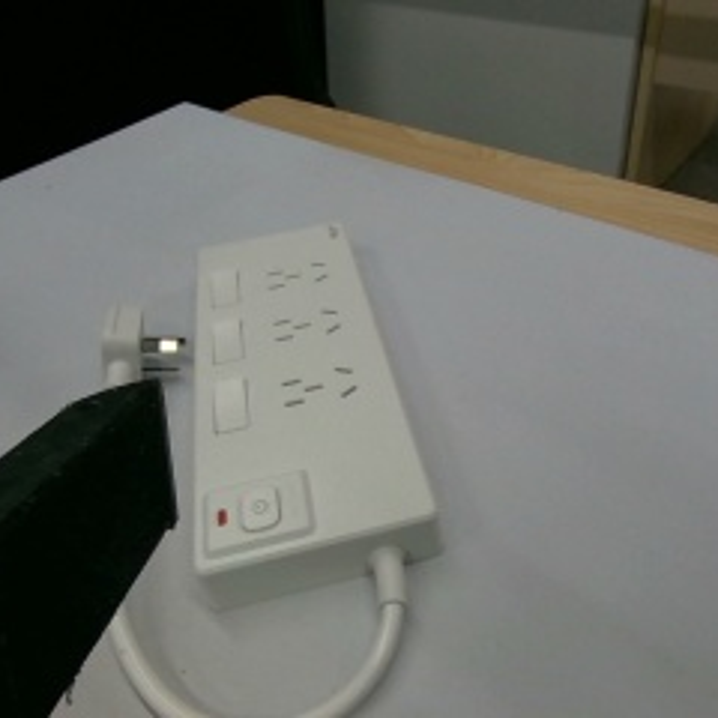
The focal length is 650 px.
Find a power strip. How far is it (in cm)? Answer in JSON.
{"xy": [312, 486], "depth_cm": 23.8}
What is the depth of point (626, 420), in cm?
28.4
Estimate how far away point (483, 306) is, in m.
0.352
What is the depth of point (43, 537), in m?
0.066
